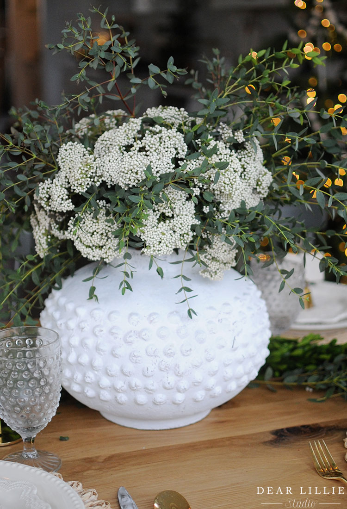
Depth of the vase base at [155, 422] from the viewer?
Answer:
In this image, the depth of the vase base at [155, 422] is roughly 1.100 metres.
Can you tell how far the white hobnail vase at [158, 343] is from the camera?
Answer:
From where the picture was taken, the white hobnail vase at [158, 343] is about 1.023 metres away.
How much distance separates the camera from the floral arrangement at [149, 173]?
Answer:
The estimated depth of the floral arrangement at [149, 173] from the camera is 0.971 metres.
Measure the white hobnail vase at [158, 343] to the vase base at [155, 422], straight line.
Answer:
The 3D distance between the white hobnail vase at [158, 343] and the vase base at [155, 422] comes to 0.143 metres.
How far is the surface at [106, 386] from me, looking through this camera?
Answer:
The photo places the surface at [106, 386] at a depth of 1.037 metres.
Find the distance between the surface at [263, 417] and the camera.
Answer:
The range from the camera to the surface at [263, 417] is 1.151 metres.
